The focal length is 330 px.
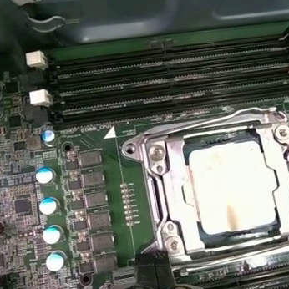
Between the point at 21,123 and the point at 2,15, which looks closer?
the point at 2,15

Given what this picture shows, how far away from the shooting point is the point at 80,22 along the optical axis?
0.171m

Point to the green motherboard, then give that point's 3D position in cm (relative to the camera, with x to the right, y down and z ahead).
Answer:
(17, 179), at (-6.4, 1.8, 16.6)

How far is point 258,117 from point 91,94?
0.091 meters

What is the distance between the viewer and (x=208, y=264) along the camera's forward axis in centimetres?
16.6

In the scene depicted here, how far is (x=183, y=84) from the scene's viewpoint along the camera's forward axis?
18.3 cm

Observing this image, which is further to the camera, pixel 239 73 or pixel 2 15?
pixel 239 73

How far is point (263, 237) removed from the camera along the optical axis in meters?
0.169

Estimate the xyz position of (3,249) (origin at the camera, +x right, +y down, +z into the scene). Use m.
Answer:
(-0.069, 0.052, 0.159)

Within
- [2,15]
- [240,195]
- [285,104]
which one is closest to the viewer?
[2,15]

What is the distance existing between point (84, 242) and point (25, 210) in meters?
0.033

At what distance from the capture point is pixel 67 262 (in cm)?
16.1

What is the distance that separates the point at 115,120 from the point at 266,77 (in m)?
0.089

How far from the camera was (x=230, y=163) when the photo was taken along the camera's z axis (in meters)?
0.171

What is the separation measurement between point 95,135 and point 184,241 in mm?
70

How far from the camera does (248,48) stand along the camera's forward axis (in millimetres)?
191

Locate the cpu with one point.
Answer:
(230,183)

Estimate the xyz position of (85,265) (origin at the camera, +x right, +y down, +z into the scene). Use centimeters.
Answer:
(-2.9, 5.9, 16.1)

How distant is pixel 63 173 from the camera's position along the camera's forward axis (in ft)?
0.555
